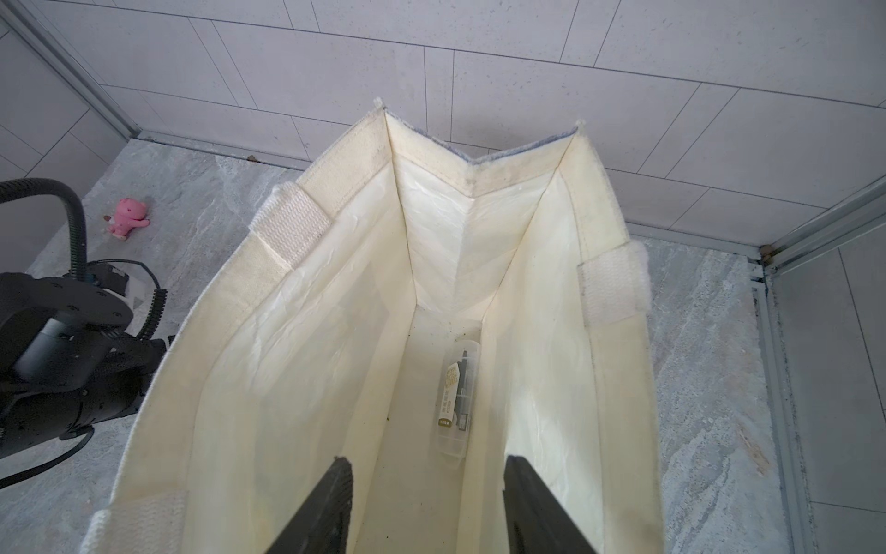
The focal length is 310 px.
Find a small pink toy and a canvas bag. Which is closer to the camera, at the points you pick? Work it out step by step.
Small pink toy: pixel (130, 212), depth ≈ 51.1 cm
Canvas bag: pixel (416, 247), depth ≈ 30.5 cm
Depths: 30.5 < 51.1
Closer to the camera: canvas bag
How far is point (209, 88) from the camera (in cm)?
49.2
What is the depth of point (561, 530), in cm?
6.5
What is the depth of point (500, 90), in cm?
38.3
